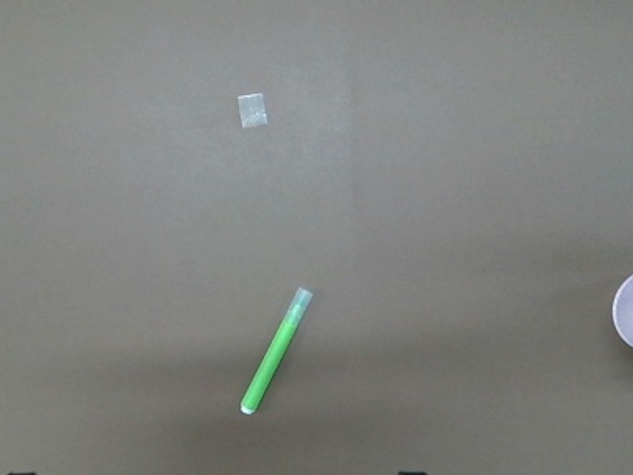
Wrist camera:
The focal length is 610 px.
depth of the spot at pixel (477, 8) (cm): 58
depth of the spot at pixel (439, 271) (cm): 59
depth of the spot at pixel (146, 58) (cm): 56
depth of the spot at pixel (535, 191) (cm): 59
